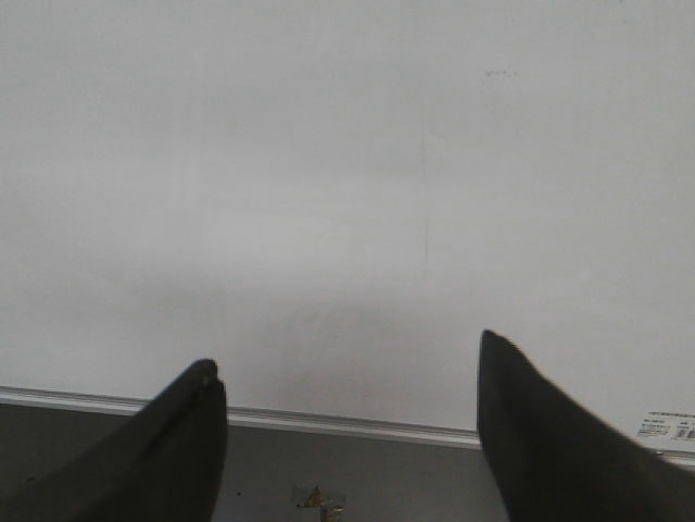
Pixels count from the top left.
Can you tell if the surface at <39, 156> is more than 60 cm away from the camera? nope
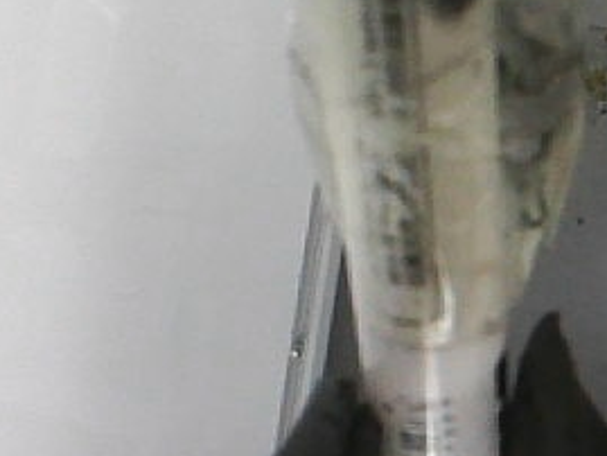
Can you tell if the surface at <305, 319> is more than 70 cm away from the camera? nope
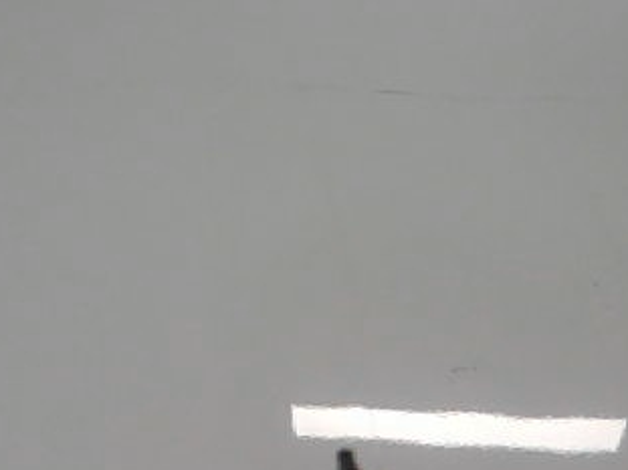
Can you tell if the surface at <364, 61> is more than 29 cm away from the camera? yep
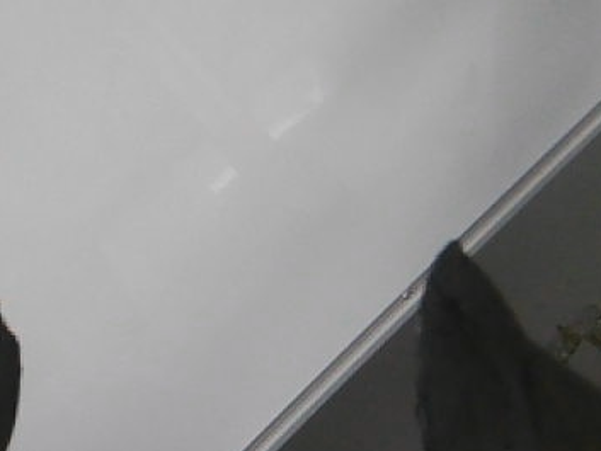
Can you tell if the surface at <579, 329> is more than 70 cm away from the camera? yep
